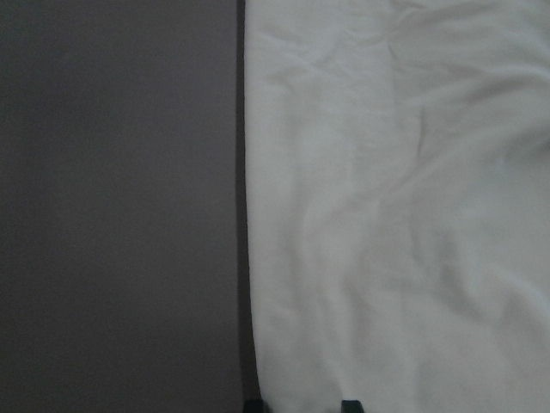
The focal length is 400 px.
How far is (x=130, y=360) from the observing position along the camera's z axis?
156 mm

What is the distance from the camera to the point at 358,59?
0.19 meters

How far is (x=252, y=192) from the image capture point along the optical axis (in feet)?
0.57

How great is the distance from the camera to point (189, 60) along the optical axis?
0.18 metres

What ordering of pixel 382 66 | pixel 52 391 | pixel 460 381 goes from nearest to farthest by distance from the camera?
pixel 52 391 < pixel 460 381 < pixel 382 66

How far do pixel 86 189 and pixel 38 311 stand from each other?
5.1cm

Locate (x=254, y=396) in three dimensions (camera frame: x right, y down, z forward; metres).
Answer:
(-0.008, 0.076, 0.162)

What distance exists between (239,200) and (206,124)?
37mm

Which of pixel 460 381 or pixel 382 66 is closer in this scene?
pixel 460 381

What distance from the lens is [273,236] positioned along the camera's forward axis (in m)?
0.17

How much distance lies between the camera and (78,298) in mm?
156

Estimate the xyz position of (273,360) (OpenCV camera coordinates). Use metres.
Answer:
(-0.001, 0.061, 0.159)

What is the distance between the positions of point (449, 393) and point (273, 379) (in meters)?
0.08

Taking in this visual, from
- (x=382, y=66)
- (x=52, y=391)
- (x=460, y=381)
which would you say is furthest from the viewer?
(x=382, y=66)

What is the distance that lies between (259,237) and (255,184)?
23 mm

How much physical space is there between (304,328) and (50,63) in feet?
0.51

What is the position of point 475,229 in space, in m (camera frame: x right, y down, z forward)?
(0.094, 0.010, 0.188)

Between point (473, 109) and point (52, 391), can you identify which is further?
point (473, 109)

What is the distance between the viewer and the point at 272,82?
183 millimetres

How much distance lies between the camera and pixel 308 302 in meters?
0.17

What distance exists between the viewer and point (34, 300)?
15.4 centimetres
